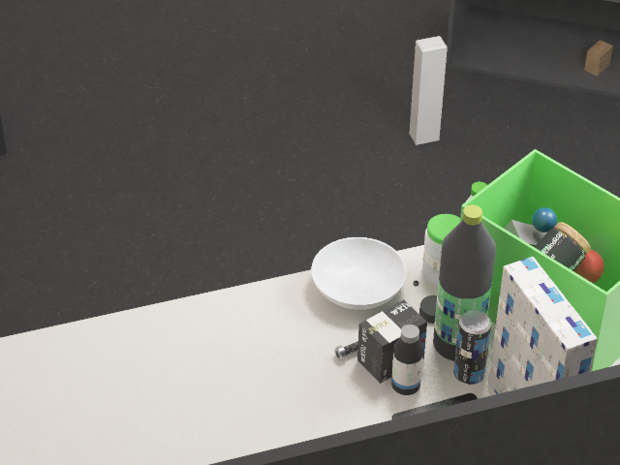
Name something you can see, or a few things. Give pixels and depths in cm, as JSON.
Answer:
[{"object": "box", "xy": [536, 331], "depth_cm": 244.3}, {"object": "bottle", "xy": [463, 278], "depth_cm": 257.2}]

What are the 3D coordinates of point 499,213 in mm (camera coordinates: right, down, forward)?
(332, -33, 2786)

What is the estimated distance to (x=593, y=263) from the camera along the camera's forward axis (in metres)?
2.711

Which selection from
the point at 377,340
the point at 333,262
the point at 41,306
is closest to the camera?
the point at 377,340

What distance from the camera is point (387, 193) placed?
405.8 centimetres

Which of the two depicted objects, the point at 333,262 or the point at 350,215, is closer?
the point at 333,262

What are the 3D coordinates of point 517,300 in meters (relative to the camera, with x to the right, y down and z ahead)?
(0.323, 0.106, 2.472)

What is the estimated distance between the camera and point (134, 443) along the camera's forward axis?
8.460ft

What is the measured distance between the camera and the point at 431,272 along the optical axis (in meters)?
2.816

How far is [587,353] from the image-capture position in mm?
2390

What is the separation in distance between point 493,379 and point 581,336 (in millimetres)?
305

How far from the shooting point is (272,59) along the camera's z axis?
4.451 meters

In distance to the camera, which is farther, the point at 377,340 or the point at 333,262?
the point at 333,262

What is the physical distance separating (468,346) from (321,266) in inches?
13.94

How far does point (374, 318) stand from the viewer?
2.654 m

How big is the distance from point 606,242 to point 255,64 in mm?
1868

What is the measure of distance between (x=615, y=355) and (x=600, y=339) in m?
0.112

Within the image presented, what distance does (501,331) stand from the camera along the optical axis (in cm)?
256.6
